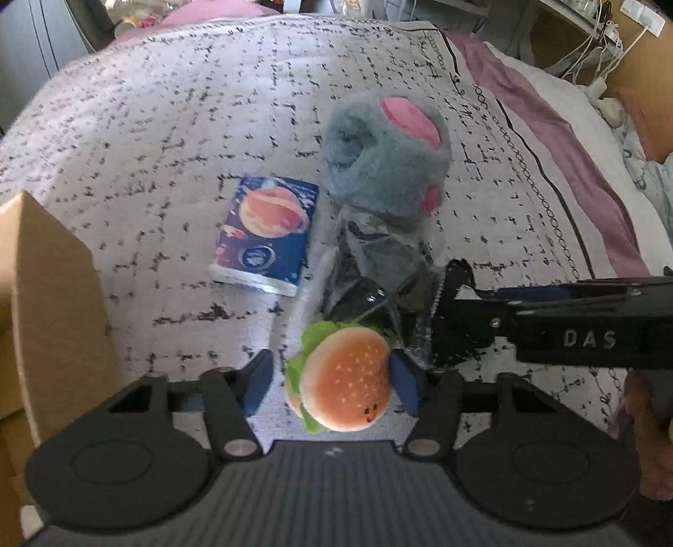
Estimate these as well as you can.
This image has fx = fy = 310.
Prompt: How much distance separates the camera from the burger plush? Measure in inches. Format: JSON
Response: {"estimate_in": 4.7}

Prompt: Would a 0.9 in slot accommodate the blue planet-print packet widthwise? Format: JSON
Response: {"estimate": false}

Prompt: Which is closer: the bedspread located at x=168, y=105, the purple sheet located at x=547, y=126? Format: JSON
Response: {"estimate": "bedspread"}

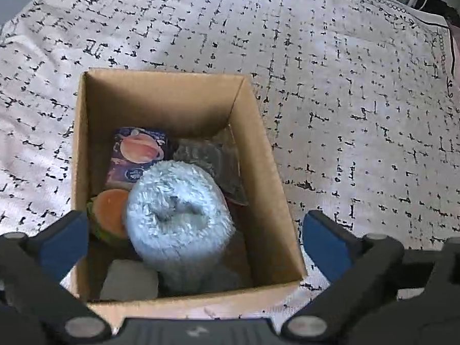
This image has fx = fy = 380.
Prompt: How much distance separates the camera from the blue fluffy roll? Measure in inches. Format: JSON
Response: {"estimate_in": 10.6}

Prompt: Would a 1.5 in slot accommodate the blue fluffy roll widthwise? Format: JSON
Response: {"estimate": false}

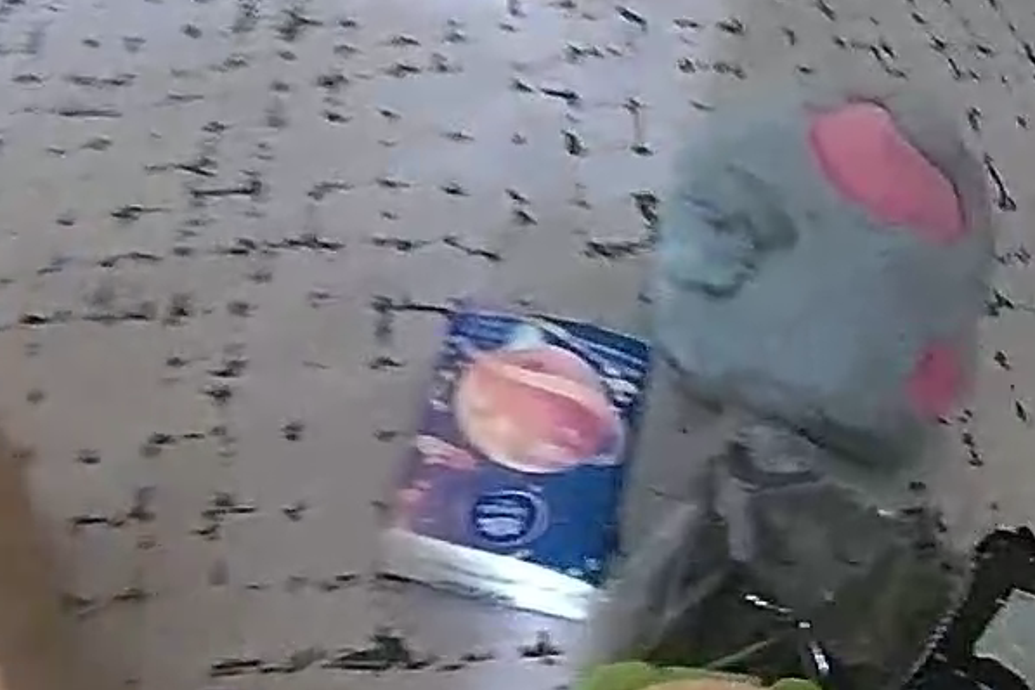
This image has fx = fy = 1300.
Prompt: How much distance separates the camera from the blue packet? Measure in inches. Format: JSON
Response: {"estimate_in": 11.9}

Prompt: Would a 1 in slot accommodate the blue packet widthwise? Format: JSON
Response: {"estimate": false}

